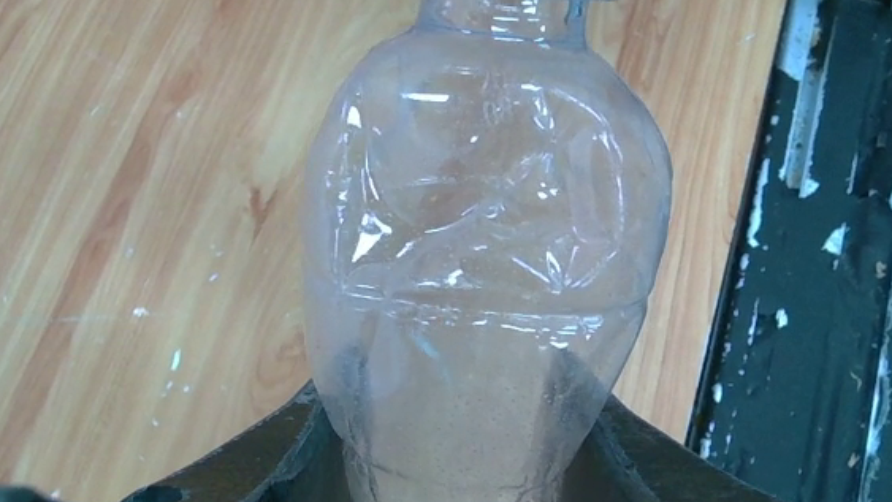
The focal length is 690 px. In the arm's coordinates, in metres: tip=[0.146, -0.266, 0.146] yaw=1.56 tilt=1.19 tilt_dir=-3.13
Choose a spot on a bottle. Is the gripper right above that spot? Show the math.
Bottle: at (488, 195)
Where the gripper would land: (459, 365)
Error right in the image ~ 0.008 m
Error up in the image ~ 0.012 m
Image right, in the arm's axes = (cos(yaw), sin(yaw)) = (cos(1.56), sin(1.56)) = (0.011, 1.000)
Image up, in the arm's axes = (-sin(yaw), cos(yaw)) = (-1.000, 0.011)
Move = error right * image right + error up * image up = 0.008 * (0.011, 1.000) + 0.012 * (-1.000, 0.011) = (-0.012, 0.008) m
Target = tip + move = (0.146, -0.266) + (-0.012, 0.008) = (0.134, -0.258) m
Distance to move = sqrt((-0.012)**2 + 0.008**2) = 0.014 m
Lined up (within 0.02 m)? 0.014 < 0.02, so yes
